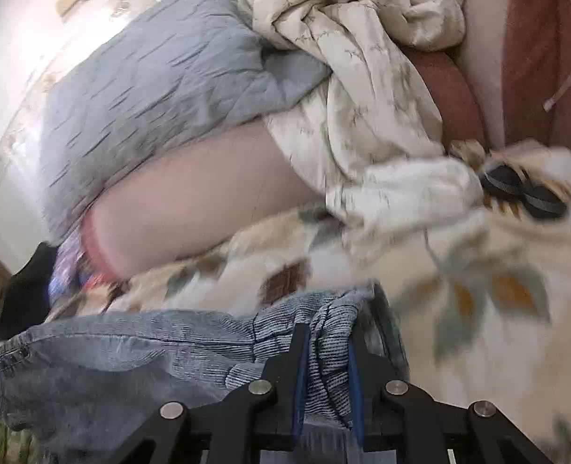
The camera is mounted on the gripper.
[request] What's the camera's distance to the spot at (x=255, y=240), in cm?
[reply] Around 40.5 cm.
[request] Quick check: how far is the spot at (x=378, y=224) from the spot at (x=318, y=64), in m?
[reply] Roughly 0.225 m in a straight line.
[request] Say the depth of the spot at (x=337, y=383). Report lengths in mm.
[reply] Roughly 102 mm from the viewpoint.
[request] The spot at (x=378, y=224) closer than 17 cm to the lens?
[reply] No.
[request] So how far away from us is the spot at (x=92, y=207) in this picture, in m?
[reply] Somewhere near 0.491 m.
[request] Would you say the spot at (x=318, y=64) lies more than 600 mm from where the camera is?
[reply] No.
